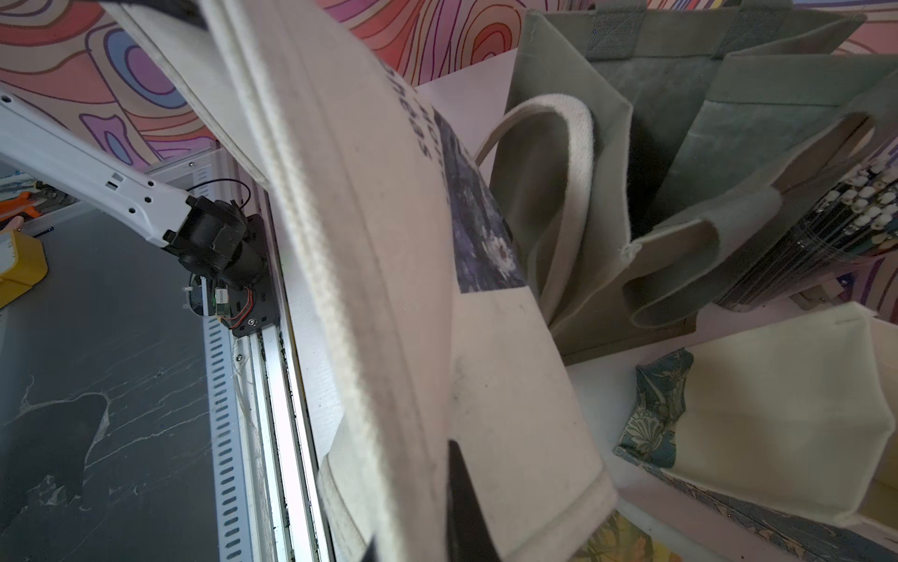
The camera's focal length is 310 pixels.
Hey, if I want the gripper to line up with the grey-green bag at [727, 137], should it head down or up in the picture? Answer: up
Looking at the picture, would you say the cream strap at [559, 104] is left or right of the canvas bag at [802, 393]? Answer: left
To get to the cream strap at [559, 104] in this view, which way must the grey-green bag at [727, 137] slide, left or right? Answer: left
fingertips short of the canvas bag at [802, 393] after moving the gripper 4cm forward? Reply YES or NO. Answer: YES
On screen, must the grey-green bag at [727, 137] move down or up to reach the canvas bag at [802, 393]? Answer: down
Using the cream strap at [559, 104] as the origin, is the canvas bag at [802, 393] up or down along the image's vertical axis? Answer: down
